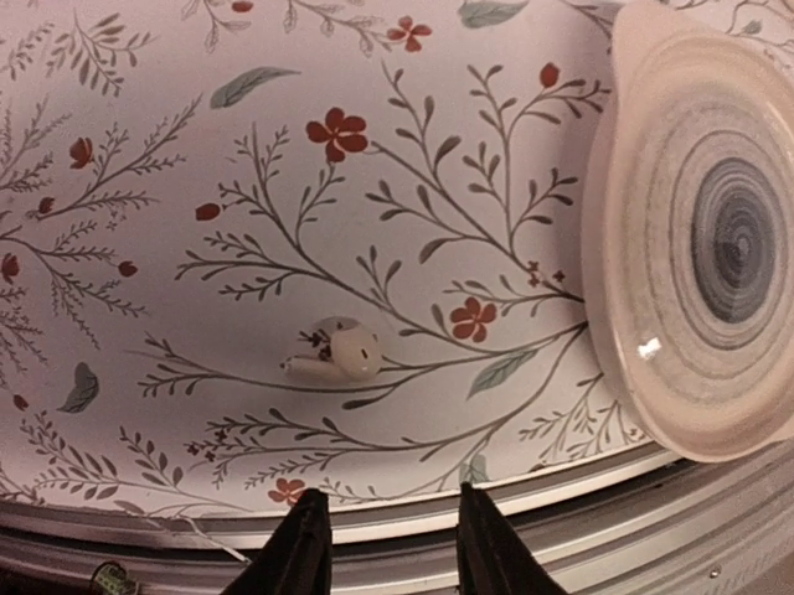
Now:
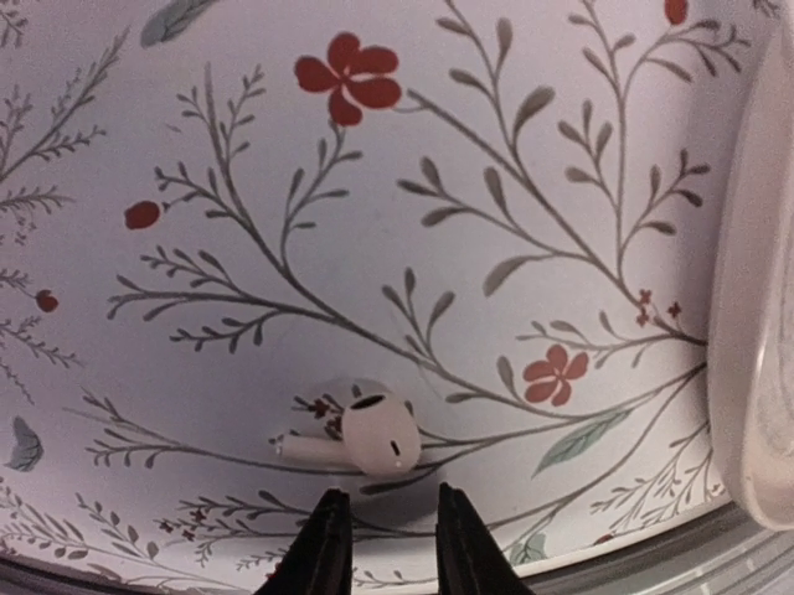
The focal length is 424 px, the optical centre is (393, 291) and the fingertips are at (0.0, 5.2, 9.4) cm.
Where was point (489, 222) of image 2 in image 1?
[420, 218]
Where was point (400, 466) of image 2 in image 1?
[367, 371]
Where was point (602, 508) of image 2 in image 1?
[529, 436]
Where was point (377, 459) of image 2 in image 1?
[353, 363]
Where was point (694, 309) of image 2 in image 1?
[575, 276]
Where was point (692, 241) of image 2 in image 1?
[567, 228]
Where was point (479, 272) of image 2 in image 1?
[416, 248]
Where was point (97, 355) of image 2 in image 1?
[162, 306]
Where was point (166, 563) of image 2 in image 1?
[187, 488]
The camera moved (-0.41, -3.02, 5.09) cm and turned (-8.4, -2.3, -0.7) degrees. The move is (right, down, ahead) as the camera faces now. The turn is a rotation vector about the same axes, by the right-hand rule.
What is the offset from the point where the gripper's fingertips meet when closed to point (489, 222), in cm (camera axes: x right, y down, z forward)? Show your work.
Same point in image 1: (420, 218)
Lens distortion: small
Corrected for the turn = (420, 218) rotated by (8.4, 2.3, 0.7) degrees = (440, 152)
Parallax in y = 152 - 222 = -70 px
Pixels from centre = 152 - 291 = -139 px
Depth = (focal length * move down - pixels from centre * move ahead) / parallax = (424 * (-3.02) - (-139) * 5.09) / (-70) = (-1280.48 - (-707.51)) / (-70) = -572.97 / (-70) = 8.2 cm
Right of the camera = (x - centre x) * depth / focal length = (489 - 393) * 8.2 / 424 = 1.9 cm
Down from the camera = (y - centre y) * depth / focal length = (222 - 291) * 8.2 / 424 = -1.3 cm
From the fingertips = (right, down, depth) - fingertips = (1.9, -1.3, 8.2) - (0.0, 5.2, 9.4) = (1.9, -6.5, -1.2) cm
Between the fingers? no
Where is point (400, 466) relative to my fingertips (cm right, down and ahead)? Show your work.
Same point in image 1: (367, 371)
Lens distortion: small
Corrected for the turn = (367, 371) rotated by (8.4, 2.3, 0.7) degrees = (384, 308)
Parallax in y = 308 - 466 = -158 px
Pixels from centre = 308 - 291 = 17 px
Depth = (focal length * move down - pixels from centre * move ahead) / parallax = (424 * (-3.02) - 17 * 5.09) / (-158) = (-1280.48 - 86.53) / (-158) = -1367.01 / (-158) = 8.7 cm
Right of the camera: about 0.1 cm
Down from the camera: about 3.8 cm
From the fingertips = (right, down, depth) - fingertips = (0.1, 3.8, 8.7) - (0.0, 5.2, 9.4) = (0.1, -1.4, -0.7) cm
Between the fingers? maybe
